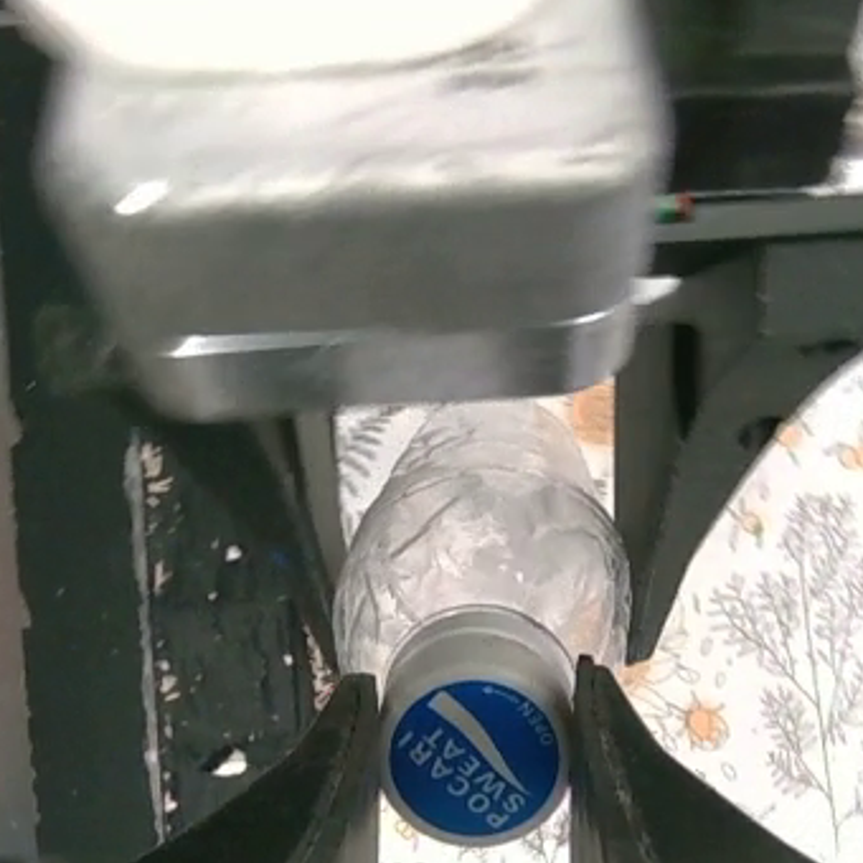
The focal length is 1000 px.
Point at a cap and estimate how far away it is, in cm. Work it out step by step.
Pixel: (478, 681)
Opposite edges: (472, 844), (480, 608)
Apparent size = sqrt((480 - 472)^2 + (844 - 608)^2) = 236 px
Real size: about 3.6 cm
Depth = focal length * real size / apparent size = 1000 * 3.6 / 236 = 15.3 cm
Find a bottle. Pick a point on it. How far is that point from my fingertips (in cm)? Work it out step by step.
Where the fingertips would meet: at (484, 688), depth: about 14.9 cm
Bottle: at (483, 574), depth: about 17.5 cm
Ahead = object depth - fingertip depth = 17.5 - 14.9 = 2.6 cm
Right of the fingertips: about 0.0 cm
Down from the fingertips: about -1.6 cm
Straight-line distance = sqrt(ahead^2 + right^2 + down^2) = sqrt(2.6^2 + 0.0^2 + (-1.6)^2) = 3.1 cm
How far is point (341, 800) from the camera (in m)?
0.09
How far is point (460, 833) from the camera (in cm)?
14.7
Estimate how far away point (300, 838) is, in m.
0.08
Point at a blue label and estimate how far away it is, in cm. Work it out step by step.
Pixel: (473, 765)
Opposite edges: (475, 681), (475, 836)
Apparent size = 836 - 681 = 155 px
Real size: about 2.4 cm
Depth = focal length * real size / apparent size = 1000 * 2.4 / 155 = 15.5 cm
